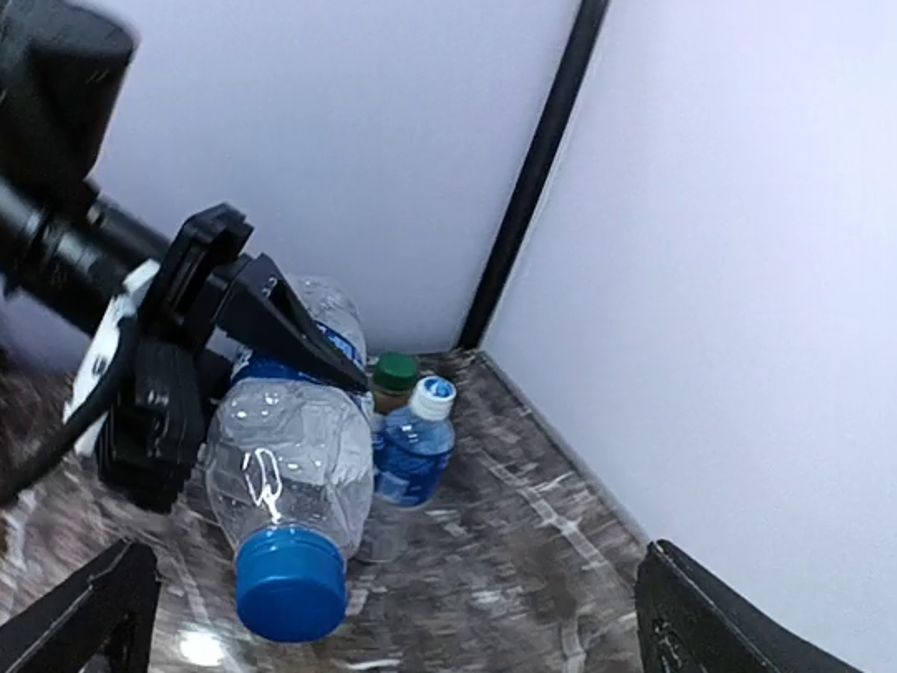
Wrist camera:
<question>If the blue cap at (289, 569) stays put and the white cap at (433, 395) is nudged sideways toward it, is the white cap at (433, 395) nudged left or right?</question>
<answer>Left.</answer>
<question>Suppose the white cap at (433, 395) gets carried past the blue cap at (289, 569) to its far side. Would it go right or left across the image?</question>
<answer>Left.</answer>
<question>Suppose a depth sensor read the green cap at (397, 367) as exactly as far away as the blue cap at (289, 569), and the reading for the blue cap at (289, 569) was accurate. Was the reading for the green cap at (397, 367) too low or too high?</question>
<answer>Too low.</answer>
